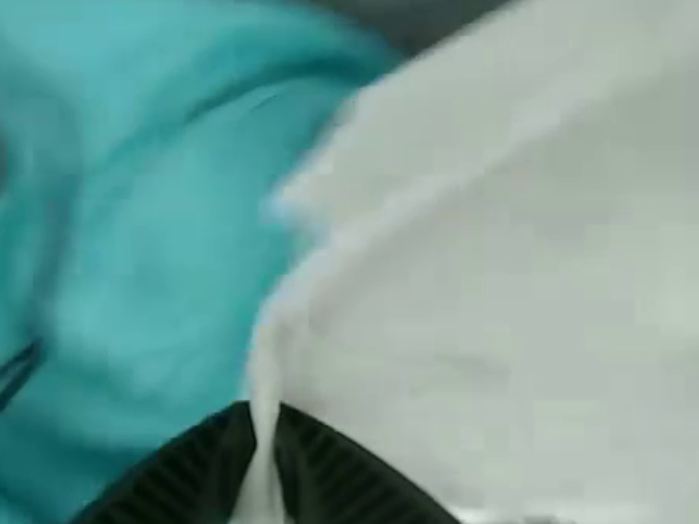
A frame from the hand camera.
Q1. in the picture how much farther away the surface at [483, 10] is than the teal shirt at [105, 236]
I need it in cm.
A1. 3.7 centimetres.

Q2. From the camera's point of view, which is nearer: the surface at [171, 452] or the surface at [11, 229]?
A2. The surface at [171, 452].

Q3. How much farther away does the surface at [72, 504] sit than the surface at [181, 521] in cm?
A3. 6.7 centimetres.

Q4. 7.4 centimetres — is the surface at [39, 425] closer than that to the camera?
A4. Nope.

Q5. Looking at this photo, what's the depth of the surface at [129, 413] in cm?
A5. 16.8 centimetres.

